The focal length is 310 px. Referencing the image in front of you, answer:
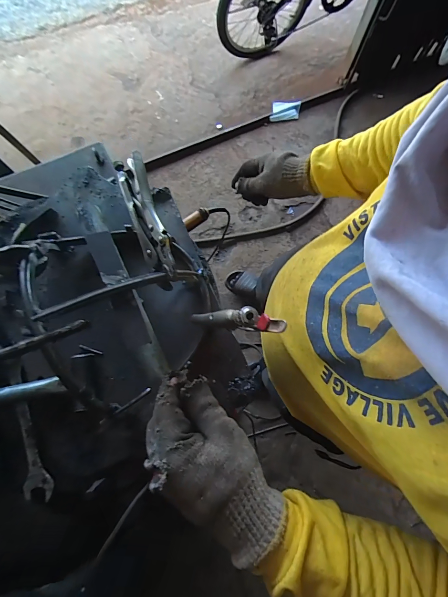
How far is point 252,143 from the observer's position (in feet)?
4.690

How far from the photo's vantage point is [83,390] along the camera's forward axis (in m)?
0.332

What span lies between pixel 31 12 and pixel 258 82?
1409 millimetres

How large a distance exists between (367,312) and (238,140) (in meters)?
1.428

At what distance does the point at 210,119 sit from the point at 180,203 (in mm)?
470

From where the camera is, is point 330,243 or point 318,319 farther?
point 330,243

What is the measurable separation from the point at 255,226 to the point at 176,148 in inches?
20.55

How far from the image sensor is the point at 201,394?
0.294 m

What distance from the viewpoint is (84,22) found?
1825 mm

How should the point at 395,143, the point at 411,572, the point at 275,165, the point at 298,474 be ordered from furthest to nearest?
1. the point at 298,474
2. the point at 275,165
3. the point at 395,143
4. the point at 411,572

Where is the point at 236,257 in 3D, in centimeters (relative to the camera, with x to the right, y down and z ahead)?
(5.9, -18.0, 133.5)

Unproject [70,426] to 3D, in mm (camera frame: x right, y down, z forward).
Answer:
(-206, 173, 427)

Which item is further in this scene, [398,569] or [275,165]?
[275,165]

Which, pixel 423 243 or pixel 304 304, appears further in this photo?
pixel 304 304

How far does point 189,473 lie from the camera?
247mm

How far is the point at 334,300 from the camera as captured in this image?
0.823 feet

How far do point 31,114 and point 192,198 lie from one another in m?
0.895

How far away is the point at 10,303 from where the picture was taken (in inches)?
17.59

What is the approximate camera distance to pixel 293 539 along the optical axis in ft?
0.782

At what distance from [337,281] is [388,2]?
1478 mm

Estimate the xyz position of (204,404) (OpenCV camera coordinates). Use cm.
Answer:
(-1.7, 9.9, 28.6)

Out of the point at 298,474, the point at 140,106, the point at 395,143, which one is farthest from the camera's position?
the point at 140,106

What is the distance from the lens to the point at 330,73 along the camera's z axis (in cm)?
153.1
